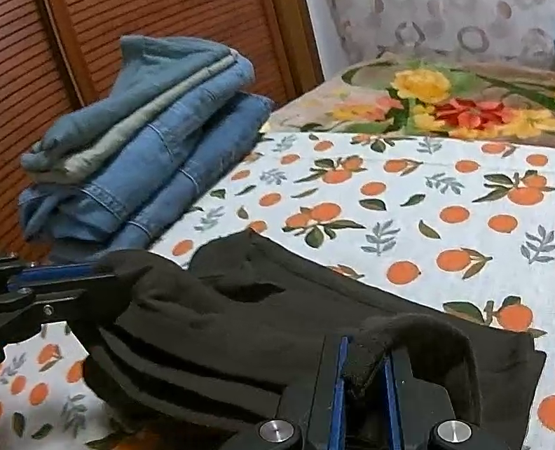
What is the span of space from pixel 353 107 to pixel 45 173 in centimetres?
93.5

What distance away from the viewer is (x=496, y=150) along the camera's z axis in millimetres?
340

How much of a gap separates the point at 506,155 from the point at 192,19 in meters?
1.00

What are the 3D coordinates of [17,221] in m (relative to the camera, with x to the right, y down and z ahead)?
(-0.587, -0.013, 0.852)

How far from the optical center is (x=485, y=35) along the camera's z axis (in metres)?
1.72

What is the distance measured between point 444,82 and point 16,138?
1166mm

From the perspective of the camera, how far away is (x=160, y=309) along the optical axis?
18.4 centimetres

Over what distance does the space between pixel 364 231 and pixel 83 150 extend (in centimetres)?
24.5

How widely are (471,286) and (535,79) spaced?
46.95 inches

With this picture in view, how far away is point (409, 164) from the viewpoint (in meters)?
0.36

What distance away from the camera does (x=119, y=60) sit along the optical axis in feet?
3.09

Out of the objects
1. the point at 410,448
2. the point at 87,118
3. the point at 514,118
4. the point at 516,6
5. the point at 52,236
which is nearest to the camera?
the point at 410,448

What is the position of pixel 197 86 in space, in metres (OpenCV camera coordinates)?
(-0.084, -0.138, 0.422)

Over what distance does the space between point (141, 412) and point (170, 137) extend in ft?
0.79

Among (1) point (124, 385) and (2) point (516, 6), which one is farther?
(2) point (516, 6)

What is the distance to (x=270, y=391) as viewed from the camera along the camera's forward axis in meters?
0.16

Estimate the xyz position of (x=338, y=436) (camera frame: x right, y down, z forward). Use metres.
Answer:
(0.011, 0.041, 0.077)

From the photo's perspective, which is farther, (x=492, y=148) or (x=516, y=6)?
(x=516, y=6)

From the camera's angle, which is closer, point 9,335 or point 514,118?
point 9,335

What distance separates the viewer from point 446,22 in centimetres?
180.6

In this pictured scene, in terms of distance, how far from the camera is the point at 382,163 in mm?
377

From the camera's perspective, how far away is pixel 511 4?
1552mm

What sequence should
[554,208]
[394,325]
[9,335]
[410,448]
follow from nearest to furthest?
1. [410,448]
2. [394,325]
3. [9,335]
4. [554,208]
